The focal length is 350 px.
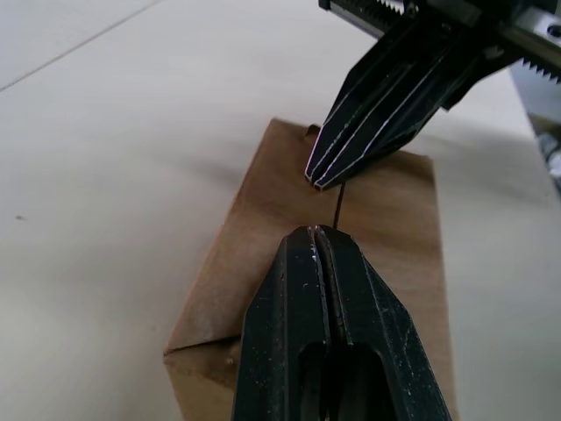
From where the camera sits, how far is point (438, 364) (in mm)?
86

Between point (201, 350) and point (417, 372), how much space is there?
0.148 feet

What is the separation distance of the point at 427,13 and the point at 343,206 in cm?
7.4

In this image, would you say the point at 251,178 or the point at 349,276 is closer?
the point at 349,276

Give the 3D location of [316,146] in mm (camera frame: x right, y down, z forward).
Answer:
(12, -22, 119)

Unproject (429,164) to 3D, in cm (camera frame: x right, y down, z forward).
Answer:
(5.4, -1.6, 12.5)

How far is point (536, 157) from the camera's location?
26.9cm

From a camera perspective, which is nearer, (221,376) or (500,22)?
(221,376)

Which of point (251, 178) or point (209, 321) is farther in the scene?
point (251, 178)

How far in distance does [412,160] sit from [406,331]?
0.08 metres

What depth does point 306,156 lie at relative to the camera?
12.0 cm

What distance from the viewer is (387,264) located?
0.337 feet

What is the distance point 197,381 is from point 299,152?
7.8cm

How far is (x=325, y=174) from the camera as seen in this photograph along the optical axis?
0.12 m

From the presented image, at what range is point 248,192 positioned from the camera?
0.11 m

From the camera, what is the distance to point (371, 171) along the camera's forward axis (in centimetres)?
12.0

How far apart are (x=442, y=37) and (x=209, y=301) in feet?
0.37

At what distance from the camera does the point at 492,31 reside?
10.9 cm

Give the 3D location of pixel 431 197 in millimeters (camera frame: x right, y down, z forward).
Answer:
(52, -4, 119)

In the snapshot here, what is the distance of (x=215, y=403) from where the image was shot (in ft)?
0.26
